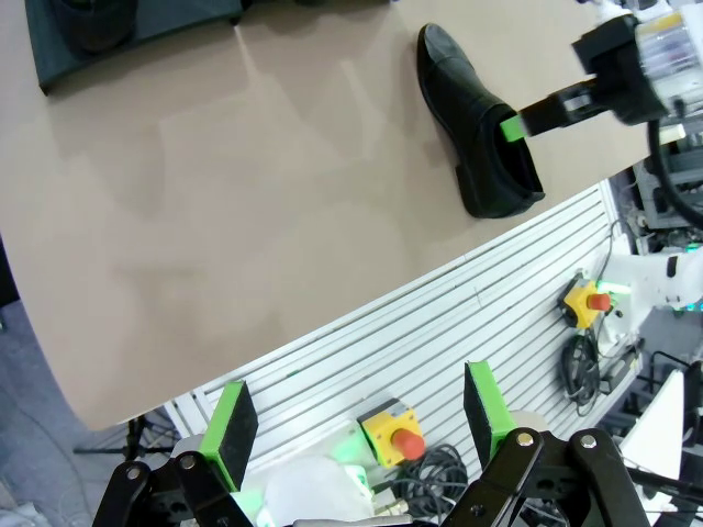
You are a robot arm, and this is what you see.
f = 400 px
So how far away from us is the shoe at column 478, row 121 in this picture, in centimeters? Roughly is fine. ~42 centimeters
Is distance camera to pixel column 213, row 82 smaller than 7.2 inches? no
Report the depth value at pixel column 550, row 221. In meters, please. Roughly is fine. ~0.76 meters
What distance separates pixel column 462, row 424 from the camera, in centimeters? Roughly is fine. ~68 centimeters
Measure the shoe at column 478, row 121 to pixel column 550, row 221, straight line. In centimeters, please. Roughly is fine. ~44 centimeters
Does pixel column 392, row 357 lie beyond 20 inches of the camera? yes
